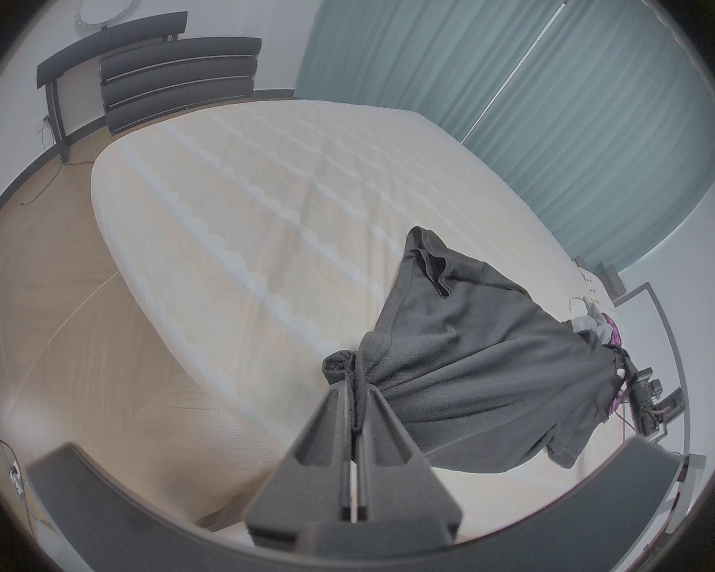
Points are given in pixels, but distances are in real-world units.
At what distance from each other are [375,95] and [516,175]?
1.259 metres

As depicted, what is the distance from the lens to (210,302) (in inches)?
5.41

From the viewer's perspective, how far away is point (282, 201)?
0.209 metres

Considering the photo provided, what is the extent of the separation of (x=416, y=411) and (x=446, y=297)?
12.6 centimetres

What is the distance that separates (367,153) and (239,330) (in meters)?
0.385

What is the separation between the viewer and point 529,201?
116.7cm

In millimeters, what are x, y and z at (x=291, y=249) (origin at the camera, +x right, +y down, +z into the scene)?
(-63, -34, 186)

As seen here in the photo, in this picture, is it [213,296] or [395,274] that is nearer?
[213,296]

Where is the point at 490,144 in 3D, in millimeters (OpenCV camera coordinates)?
(941, -988, 1095)

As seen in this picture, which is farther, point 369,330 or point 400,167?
point 400,167

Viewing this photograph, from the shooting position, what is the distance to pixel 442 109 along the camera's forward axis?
3.636ft

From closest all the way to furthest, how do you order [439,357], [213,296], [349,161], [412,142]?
[213,296] → [439,357] → [349,161] → [412,142]

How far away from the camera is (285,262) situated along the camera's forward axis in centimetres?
17.8

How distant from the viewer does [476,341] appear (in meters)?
0.202

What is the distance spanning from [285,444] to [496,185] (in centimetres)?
109.9

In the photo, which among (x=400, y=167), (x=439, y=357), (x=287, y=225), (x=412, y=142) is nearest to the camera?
(x=439, y=357)

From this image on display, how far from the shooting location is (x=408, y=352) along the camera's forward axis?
156 mm

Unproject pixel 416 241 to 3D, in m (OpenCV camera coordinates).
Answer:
(0.075, -0.057, 0.250)

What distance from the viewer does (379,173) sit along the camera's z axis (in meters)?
0.327

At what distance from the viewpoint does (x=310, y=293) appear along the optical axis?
0.174 metres

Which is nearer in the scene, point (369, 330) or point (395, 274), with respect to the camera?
point (369, 330)

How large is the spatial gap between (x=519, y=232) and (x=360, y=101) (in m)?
1.686

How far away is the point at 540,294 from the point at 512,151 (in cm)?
131.6
